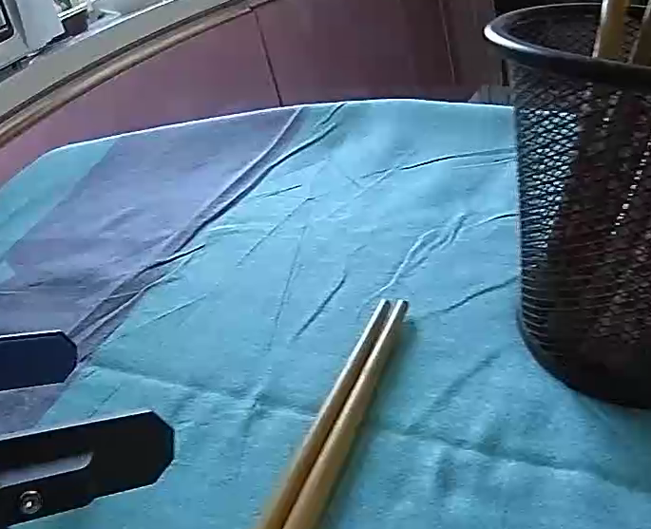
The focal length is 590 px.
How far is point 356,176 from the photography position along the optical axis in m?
0.299

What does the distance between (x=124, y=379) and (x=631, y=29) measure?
0.711ft

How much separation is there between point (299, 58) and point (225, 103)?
27.1cm

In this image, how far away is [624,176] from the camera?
118 mm

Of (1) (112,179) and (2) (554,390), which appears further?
(1) (112,179)

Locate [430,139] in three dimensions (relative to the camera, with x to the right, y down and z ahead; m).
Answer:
(0.055, -0.071, 0.314)

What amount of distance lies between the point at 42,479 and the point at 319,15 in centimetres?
131.2

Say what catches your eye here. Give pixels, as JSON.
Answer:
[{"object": "black mesh holder", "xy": [650, 206]}]

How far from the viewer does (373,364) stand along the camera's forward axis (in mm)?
178

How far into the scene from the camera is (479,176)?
274mm

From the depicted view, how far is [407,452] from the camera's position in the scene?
153 mm

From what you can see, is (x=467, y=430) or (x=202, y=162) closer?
(x=467, y=430)

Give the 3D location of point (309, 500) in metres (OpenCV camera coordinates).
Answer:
(-0.004, 0.060, 0.141)

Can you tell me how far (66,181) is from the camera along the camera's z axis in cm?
42.0

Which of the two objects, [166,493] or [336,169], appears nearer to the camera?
[166,493]

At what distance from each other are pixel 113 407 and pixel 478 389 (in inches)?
5.02

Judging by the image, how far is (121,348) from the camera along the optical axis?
22.6 cm

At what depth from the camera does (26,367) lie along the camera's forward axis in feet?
0.593
